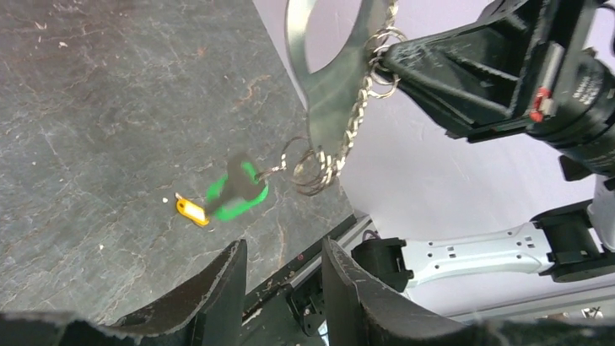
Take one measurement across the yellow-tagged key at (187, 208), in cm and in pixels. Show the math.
True span: about 4.6 cm
Opposite edges: (177, 202), (208, 221)
Apparent span = sqrt((208 - 177)^2 + (221 - 202)^2) = 36 px
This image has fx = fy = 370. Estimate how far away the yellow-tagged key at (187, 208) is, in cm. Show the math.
Distance from the camera = focal length * true span / apparent span = 370 * 4.6 / 36 = 47.3 cm
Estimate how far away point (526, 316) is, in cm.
72.8
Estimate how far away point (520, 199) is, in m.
0.705
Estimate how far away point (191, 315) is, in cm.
7.7
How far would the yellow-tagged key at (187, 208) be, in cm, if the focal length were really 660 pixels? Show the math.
Distance from the camera = focal length * true span / apparent span = 660 * 4.6 / 36 = 84.3 cm
